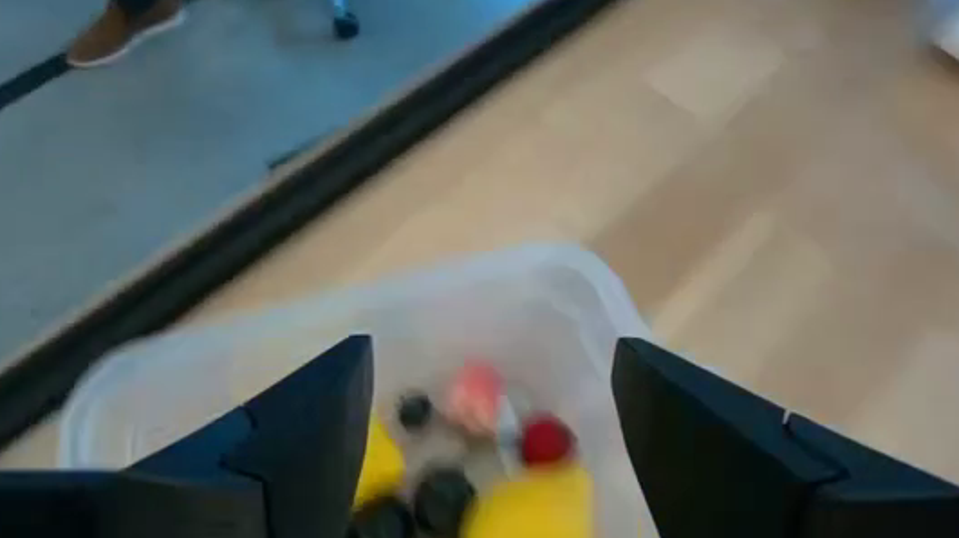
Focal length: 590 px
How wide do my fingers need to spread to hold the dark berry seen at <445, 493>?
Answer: 1.9 centimeters.
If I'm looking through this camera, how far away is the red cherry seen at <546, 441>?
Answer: 24.0 centimeters.
